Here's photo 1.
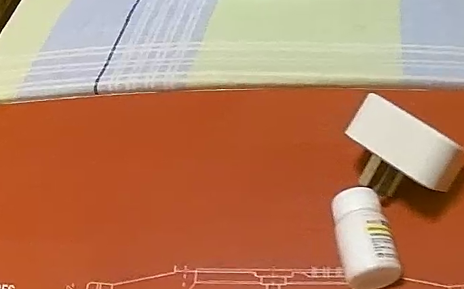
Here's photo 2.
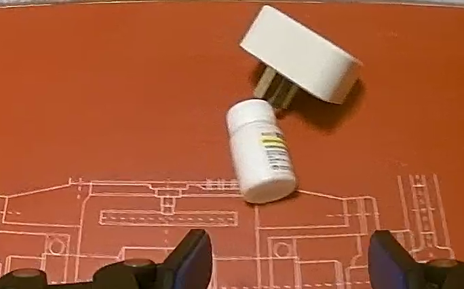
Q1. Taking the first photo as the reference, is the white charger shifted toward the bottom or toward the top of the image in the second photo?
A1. Toward the top.

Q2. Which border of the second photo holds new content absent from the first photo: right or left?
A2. Right.

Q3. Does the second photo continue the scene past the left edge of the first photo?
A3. No.

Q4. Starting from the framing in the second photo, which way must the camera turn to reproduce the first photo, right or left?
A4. Left.

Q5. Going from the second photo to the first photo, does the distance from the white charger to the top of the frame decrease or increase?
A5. Increase.

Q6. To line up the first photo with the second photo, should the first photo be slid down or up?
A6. Up.

